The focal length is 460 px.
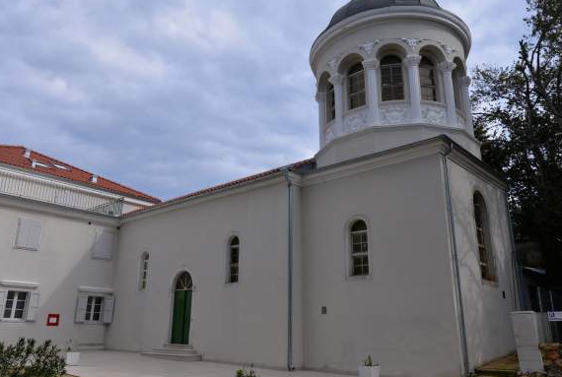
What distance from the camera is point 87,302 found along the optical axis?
60.1 ft

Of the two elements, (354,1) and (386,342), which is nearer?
(386,342)

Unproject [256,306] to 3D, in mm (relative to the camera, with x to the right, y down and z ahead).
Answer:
(-709, 3462, 13577)

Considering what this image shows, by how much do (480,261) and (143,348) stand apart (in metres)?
11.9

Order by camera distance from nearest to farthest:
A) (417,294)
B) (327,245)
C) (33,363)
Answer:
(33,363), (417,294), (327,245)

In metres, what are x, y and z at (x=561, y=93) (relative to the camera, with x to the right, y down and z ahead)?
(10.10, -3.45, 16.83)

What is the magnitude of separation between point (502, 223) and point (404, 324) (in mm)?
5416

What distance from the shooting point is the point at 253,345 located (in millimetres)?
13292

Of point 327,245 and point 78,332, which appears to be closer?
point 327,245

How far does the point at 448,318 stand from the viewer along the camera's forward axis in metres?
10.3

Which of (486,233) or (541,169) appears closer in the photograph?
(486,233)

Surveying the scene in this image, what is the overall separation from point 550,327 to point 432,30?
9.28 metres

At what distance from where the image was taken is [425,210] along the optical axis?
447 inches

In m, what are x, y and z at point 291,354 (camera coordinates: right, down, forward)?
(0.27, 4.41, 12.31)

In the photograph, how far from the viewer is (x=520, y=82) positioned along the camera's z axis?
17596mm

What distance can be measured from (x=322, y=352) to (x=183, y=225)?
7.33 metres

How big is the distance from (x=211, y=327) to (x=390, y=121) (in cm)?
848

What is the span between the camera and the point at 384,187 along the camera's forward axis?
40.3ft

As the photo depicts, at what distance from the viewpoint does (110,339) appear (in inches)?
721

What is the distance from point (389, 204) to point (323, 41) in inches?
257

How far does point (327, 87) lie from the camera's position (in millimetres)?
16038

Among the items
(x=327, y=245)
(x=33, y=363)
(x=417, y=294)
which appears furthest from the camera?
(x=327, y=245)

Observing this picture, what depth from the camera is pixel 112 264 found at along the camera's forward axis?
1960cm
